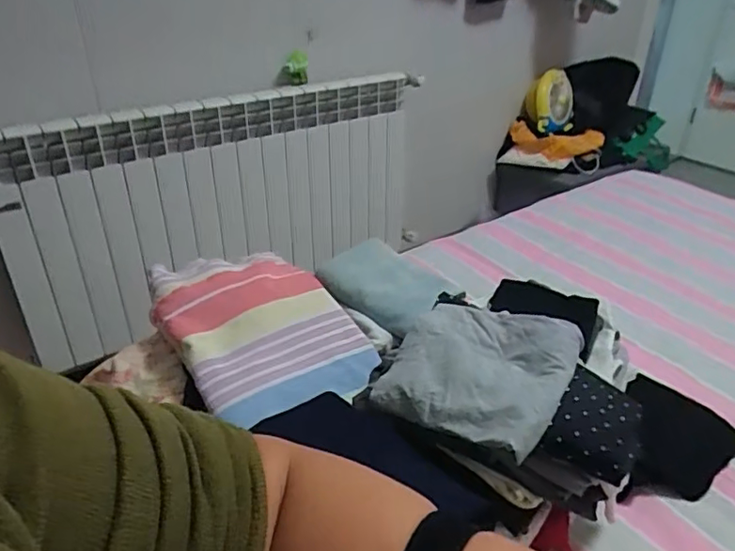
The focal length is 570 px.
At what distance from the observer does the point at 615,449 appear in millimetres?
646

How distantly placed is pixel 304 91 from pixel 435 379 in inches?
48.69

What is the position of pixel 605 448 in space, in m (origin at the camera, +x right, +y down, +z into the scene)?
(0.271, 0.196, 0.651)

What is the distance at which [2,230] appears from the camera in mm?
1352

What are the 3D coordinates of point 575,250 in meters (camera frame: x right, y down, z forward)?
(0.559, -0.067, 1.539)

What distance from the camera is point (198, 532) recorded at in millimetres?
215

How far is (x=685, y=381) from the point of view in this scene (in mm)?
1162

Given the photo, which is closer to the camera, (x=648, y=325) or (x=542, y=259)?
(x=648, y=325)

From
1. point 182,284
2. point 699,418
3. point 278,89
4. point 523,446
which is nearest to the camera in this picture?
point 523,446

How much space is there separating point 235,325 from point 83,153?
703 mm

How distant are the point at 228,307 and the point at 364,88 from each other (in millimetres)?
1322

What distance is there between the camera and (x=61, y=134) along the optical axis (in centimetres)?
134.9

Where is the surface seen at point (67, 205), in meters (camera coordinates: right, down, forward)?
(-0.734, -0.171, 1.400)

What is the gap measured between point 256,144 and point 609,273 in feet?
3.367

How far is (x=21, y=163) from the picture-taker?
1.334 metres

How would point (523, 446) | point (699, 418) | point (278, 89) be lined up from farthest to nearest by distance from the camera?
point (278, 89)
point (699, 418)
point (523, 446)

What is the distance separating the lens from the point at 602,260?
1510 mm

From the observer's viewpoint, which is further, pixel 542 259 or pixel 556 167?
pixel 556 167

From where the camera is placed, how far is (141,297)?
1.521 metres

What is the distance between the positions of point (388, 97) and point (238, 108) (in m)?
0.866

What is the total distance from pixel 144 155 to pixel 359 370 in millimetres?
875

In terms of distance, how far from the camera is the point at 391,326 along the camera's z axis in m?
1.081

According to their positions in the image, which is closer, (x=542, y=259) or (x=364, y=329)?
(x=364, y=329)
